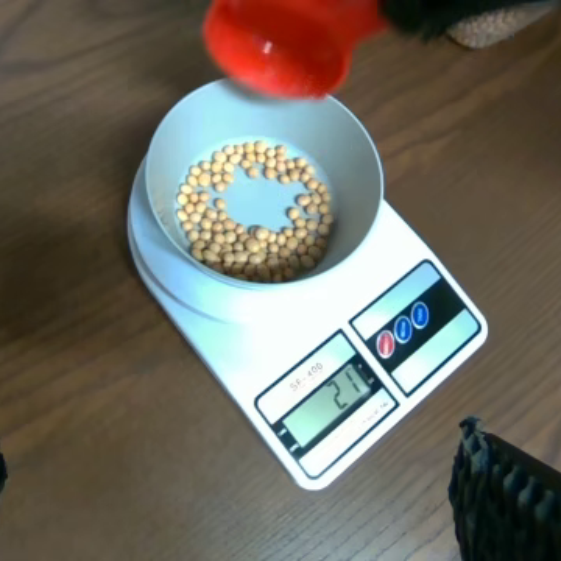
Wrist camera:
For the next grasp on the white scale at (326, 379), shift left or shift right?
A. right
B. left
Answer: A
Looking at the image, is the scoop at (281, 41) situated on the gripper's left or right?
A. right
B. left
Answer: A
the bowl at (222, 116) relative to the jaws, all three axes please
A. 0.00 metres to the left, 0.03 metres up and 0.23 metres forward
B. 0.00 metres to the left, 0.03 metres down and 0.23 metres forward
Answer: A
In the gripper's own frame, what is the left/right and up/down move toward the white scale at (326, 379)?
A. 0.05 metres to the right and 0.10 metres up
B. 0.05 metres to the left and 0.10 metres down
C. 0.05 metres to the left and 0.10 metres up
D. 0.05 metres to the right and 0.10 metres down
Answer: D
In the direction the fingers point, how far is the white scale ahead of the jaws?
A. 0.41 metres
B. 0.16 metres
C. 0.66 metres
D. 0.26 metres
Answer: B
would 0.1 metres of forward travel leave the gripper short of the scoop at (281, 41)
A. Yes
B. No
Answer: A
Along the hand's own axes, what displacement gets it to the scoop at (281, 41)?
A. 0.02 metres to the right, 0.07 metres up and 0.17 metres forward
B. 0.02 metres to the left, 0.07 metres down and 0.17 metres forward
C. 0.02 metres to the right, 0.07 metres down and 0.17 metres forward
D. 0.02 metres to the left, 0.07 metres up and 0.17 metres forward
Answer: A
